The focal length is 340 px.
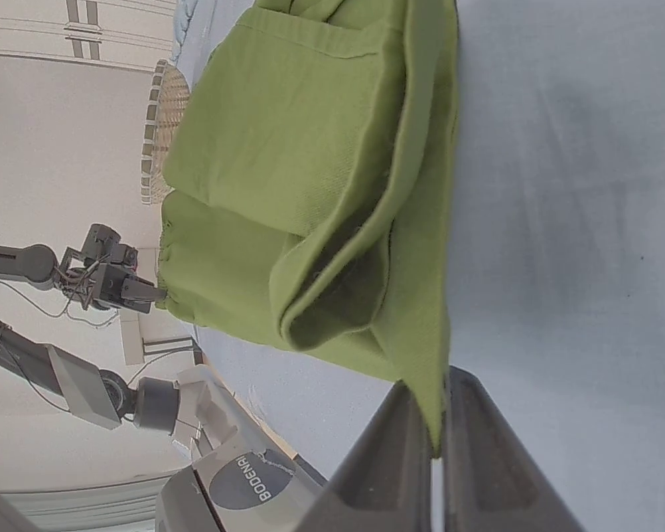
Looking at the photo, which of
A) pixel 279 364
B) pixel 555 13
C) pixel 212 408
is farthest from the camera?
pixel 212 408

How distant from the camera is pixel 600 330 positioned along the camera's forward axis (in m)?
0.069

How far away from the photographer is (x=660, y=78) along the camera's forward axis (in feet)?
0.149

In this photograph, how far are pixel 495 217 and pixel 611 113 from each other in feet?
0.146

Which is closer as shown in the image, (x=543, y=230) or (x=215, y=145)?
(x=543, y=230)

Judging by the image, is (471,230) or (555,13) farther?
(471,230)

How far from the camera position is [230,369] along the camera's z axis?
0.388 meters

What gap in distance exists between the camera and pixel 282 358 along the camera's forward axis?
0.253m

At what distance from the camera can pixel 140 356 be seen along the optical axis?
316.2 centimetres

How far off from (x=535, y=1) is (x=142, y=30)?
241.7 cm

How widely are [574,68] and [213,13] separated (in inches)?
27.42

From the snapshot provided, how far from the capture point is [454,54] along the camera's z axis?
93mm

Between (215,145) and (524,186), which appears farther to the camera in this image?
(215,145)

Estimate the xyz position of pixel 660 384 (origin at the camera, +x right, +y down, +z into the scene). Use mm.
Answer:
(74, 33, 57)

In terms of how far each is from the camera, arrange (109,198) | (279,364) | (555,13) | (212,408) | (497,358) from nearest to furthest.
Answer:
(555,13)
(497,358)
(279,364)
(212,408)
(109,198)

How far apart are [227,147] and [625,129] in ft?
0.818

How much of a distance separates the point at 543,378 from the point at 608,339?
0.078 ft

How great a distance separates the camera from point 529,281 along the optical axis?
8.6 centimetres

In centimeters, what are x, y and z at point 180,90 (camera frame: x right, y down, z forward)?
(-27.5, -28.4, 54.0)

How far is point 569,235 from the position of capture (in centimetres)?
7.4

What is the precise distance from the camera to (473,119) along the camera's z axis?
94 mm

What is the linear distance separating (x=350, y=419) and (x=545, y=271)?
5.39 inches

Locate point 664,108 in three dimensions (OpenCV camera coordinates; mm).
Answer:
(72, -32, 47)
